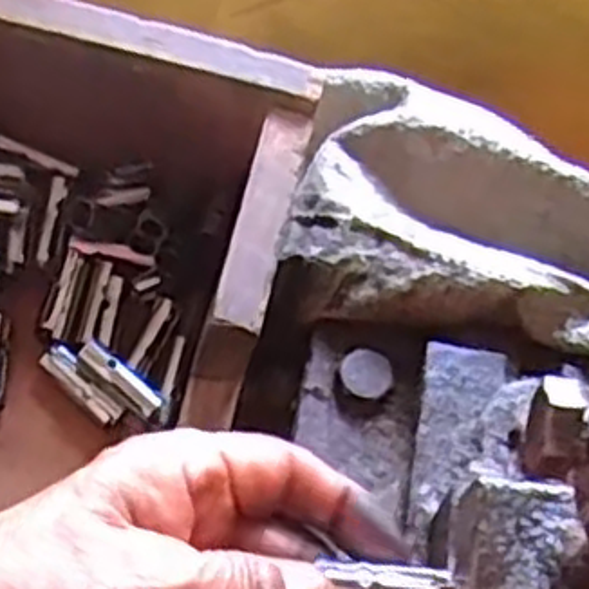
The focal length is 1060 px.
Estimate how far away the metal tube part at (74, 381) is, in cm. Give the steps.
Edges: (47, 349), (117, 421)
True span ≈ 3.8 cm
Span in pixels = √((117 − 47)² + (421 − 349)²) = 100 px
Depth = focal length × true span / span in pixels = 1060 × 3.8 / 100 = 40.3 cm
